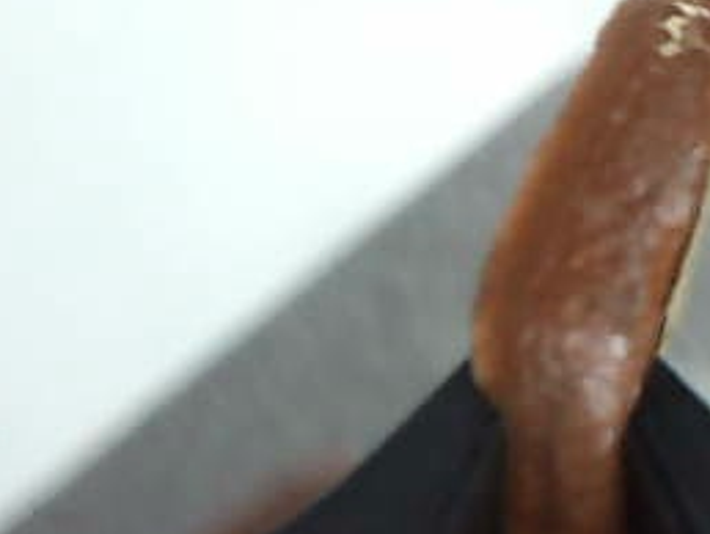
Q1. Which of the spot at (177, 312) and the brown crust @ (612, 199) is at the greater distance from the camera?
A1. The spot at (177, 312)

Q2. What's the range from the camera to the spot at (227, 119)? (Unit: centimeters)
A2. 75.7cm

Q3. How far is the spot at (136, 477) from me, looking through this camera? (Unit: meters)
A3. 0.697m

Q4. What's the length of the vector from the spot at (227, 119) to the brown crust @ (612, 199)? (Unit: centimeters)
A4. 66.2cm

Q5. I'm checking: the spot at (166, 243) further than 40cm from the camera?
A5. Yes

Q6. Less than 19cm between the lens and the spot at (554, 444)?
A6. Yes

